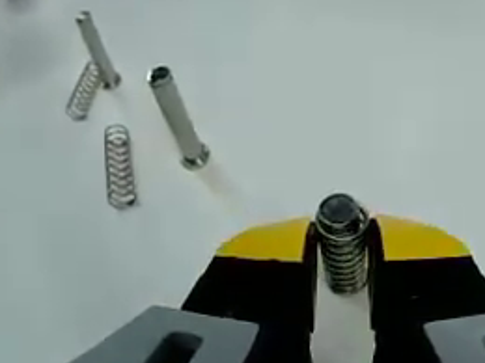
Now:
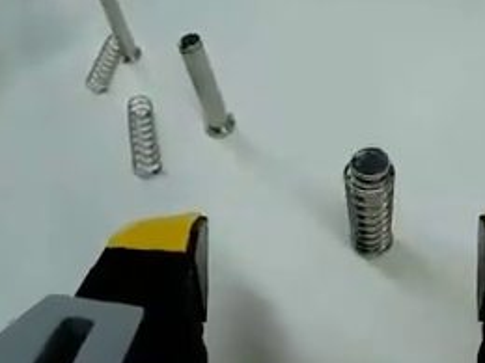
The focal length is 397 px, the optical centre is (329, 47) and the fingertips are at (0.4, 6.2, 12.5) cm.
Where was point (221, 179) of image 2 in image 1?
[193, 211]
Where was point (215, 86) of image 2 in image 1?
[186, 119]
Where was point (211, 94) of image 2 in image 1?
[183, 126]
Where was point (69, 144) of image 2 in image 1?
[50, 170]
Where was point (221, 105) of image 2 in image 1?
[193, 137]
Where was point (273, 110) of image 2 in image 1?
[247, 141]
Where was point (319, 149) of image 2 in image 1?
[294, 183]
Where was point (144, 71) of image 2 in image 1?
[123, 98]
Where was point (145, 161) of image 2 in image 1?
[120, 191]
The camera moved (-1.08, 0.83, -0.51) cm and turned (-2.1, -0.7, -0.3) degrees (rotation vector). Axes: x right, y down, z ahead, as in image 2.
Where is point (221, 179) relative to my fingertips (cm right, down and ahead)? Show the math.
Same point in image 1: (193, 211)
Lens distortion: too large to triangulate
Estimated depth ≈ 18.0 cm
Right of the camera ≈ -5.3 cm
Down from the camera ≈ 6.4 cm
From the fingertips = (right, down, depth) − fingertips = (-5.3, 6.4, 18.0) − (0.4, 6.2, 12.5) = (-5.7, 0.2, 5.5) cm
Would closing now pinch that exact spot? no
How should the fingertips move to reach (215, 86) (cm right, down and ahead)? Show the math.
Same point in image 1: (186, 119)
Lens distortion: too large to triangulate
Estimated depth ≈ 19.0 cm
Right of the camera = (x − centre x) × depth ÷ focal length = (215 − 329) × 19.0 ÷ 397 = -5.5 cm
Down from the camera = (y − centre y) × depth ÷ focal length = (86 − 47) × 19.0 ÷ 397 = 1.9 cm
From the fingertips = (right, down, depth) − fingertips = (-5.5, 1.9, 19.0) − (0.4, 6.2, 12.5) = (-5.9, -4.3, 6.5) cm
Would closing now pinch that exact spot? no
